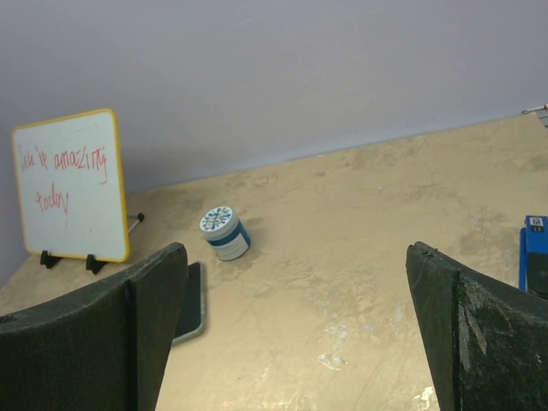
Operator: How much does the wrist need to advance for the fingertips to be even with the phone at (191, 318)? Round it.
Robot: 13 cm
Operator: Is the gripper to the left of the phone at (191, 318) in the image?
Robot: no
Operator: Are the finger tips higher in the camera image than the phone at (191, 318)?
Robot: yes
